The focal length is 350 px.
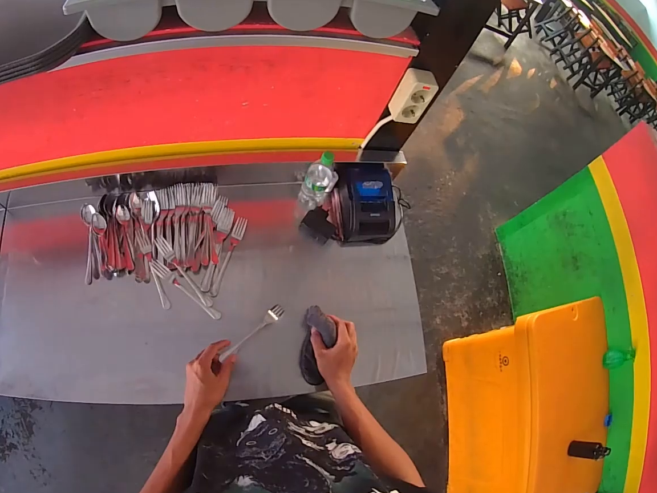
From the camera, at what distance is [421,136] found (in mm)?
2072

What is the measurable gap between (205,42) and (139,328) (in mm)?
549

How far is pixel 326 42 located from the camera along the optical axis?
1.568ft

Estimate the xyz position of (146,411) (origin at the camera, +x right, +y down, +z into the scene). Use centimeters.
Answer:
(-68.1, 64.9, 111.3)

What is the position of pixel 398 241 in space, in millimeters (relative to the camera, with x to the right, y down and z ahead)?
(171, -13, 833)

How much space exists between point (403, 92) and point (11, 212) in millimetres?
934

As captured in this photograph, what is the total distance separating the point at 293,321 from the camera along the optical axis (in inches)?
27.51

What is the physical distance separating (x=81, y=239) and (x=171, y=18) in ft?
1.705

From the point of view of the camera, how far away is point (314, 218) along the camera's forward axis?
765 mm

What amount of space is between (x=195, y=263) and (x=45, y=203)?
414 mm

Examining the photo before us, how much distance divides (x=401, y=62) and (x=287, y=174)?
1.367ft

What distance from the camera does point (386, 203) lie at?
30.35 inches

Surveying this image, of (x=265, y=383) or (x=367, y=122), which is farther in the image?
(x=367, y=122)

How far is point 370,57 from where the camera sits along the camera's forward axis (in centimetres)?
53.3

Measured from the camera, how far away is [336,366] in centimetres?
62.4

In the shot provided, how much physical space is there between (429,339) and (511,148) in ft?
5.254

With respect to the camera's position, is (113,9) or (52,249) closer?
(113,9)

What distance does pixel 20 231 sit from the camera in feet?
1.920

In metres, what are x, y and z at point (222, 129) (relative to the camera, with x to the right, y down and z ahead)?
(-0.205, -0.237, 0.652)

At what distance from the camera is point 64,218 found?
0.617 meters
